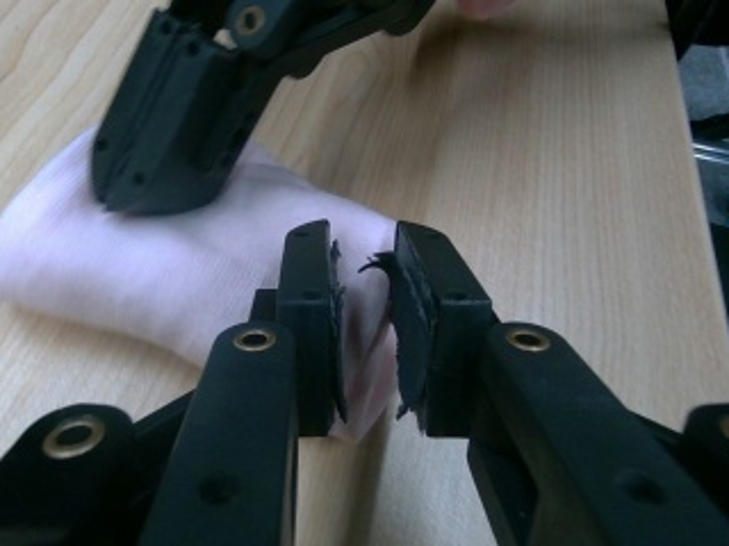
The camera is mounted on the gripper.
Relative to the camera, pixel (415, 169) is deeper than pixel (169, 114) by 0.063 metres.
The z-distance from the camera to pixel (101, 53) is 0.167 metres.
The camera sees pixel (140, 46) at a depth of 0.093 metres.
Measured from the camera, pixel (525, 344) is 0.065 metres away.
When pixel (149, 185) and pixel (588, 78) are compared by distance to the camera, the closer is pixel (149, 185).
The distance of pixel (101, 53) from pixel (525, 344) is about 0.175 metres.
